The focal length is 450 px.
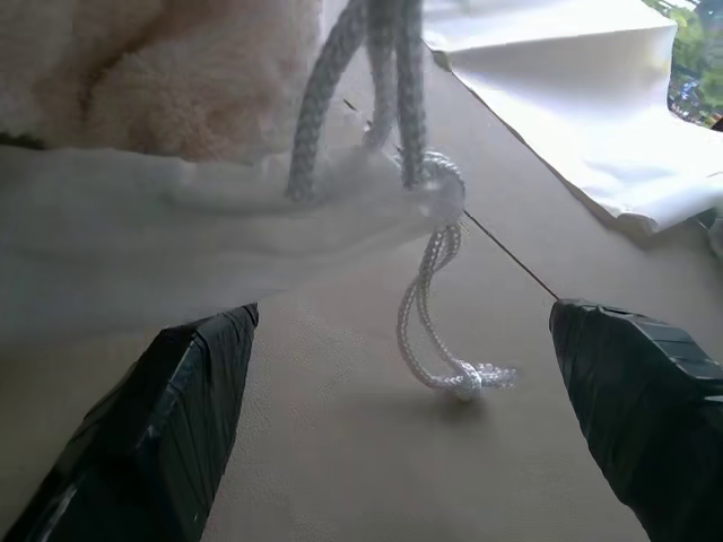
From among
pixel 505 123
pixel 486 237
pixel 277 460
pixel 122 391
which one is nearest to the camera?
pixel 122 391

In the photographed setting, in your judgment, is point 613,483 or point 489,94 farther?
point 489,94

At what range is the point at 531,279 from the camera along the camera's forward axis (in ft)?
0.551

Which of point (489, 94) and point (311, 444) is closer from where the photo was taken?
point (311, 444)

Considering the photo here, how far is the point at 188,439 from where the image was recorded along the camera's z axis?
0.062m

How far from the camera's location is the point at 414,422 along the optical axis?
0.375 ft

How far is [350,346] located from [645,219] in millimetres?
202

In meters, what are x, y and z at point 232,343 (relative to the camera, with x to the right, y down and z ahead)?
(-0.023, 0.013, 0.080)

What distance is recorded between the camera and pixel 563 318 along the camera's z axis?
0.094m

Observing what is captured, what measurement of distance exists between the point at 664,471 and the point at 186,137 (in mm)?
104

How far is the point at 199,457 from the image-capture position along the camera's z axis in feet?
0.214

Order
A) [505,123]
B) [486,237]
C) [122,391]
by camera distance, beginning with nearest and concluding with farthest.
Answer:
1. [122,391]
2. [486,237]
3. [505,123]

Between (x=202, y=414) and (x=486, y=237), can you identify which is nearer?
(x=202, y=414)

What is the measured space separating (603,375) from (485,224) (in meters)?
0.115

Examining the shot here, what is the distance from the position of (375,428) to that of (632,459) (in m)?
0.057

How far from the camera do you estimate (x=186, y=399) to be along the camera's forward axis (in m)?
0.061

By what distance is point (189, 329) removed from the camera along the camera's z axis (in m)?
0.072

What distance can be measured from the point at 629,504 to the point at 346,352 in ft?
0.233

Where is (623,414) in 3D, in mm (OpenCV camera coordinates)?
(45, 23, 73)

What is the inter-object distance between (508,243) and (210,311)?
5.49 inches

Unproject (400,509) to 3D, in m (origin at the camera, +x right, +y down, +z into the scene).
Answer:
(0.010, 0.052, 0.098)

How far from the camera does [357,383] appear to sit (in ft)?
0.383

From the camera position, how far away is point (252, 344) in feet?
0.365
